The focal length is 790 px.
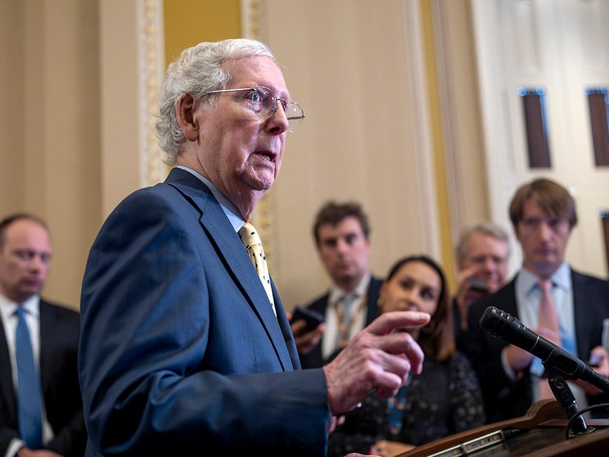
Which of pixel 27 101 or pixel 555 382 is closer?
pixel 555 382

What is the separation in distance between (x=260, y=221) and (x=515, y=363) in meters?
1.92

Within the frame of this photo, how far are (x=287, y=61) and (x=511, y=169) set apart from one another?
5.57 ft

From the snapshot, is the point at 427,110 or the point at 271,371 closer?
the point at 271,371

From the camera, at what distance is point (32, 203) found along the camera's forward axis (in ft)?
15.7

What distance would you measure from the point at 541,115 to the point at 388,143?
134cm

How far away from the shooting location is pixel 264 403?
1.34 m

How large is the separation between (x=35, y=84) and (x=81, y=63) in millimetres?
306

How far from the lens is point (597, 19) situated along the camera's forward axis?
5793 millimetres

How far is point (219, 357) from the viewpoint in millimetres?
1503

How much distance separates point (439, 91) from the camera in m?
5.12

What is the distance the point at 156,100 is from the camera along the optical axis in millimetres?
4783

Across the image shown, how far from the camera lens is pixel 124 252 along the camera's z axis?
1.48 meters

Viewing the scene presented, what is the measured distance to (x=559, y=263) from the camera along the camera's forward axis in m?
3.65

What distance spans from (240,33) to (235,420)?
13.0ft

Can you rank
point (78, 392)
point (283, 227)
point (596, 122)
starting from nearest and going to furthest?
point (78, 392) → point (283, 227) → point (596, 122)

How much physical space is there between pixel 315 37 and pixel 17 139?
6.42 ft

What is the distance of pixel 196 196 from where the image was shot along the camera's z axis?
1717 millimetres

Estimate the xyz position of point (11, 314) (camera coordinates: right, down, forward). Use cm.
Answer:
(-142, 42, 386)

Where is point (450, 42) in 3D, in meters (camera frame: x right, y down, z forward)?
(0.95, -1.21, 5.14)

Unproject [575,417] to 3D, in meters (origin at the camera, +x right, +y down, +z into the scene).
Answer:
(0.49, 0.34, 1.43)

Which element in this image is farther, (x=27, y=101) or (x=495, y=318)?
(x=27, y=101)

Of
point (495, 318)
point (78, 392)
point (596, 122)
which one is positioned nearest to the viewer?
point (495, 318)
